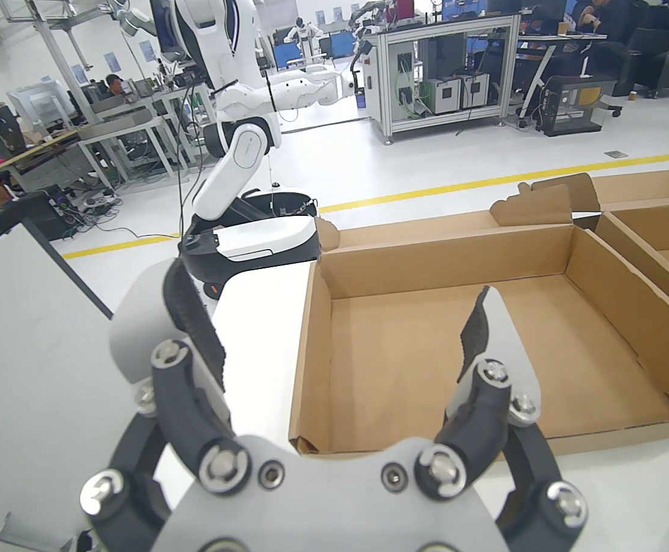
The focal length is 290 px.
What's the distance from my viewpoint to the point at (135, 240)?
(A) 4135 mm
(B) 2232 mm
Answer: (B) 2232 mm
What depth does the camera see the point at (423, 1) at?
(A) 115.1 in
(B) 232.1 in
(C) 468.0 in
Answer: (A) 115.1 in
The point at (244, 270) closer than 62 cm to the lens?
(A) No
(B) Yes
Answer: (A) No
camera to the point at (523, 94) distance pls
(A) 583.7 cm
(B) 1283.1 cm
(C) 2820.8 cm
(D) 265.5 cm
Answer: (D) 265.5 cm
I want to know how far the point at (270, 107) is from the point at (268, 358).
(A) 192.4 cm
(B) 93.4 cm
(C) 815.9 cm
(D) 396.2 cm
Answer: (B) 93.4 cm
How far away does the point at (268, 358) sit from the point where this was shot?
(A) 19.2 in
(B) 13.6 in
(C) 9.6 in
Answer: (B) 13.6 in
